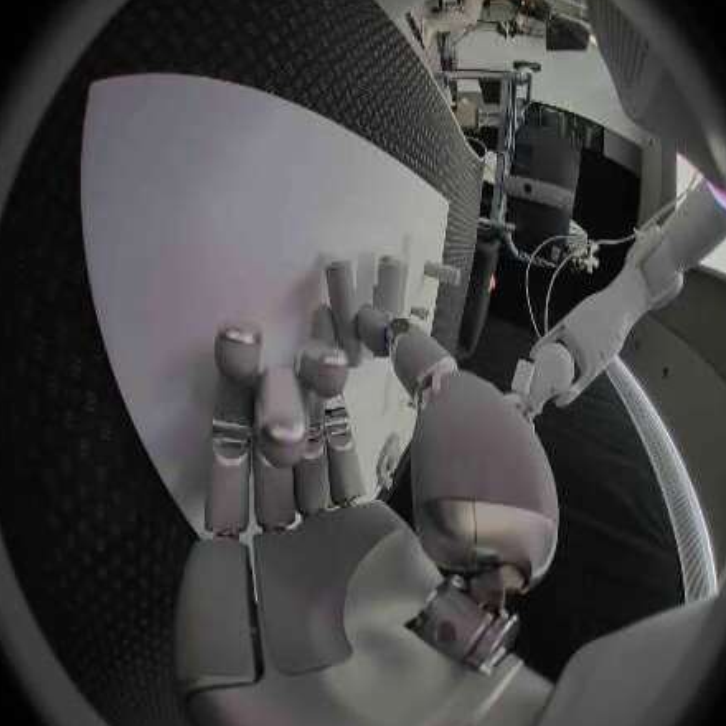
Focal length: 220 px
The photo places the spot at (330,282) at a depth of 12.4 centimeters.
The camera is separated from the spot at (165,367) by 6.8 centimeters.
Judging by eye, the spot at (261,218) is 8.9 centimeters from the camera.
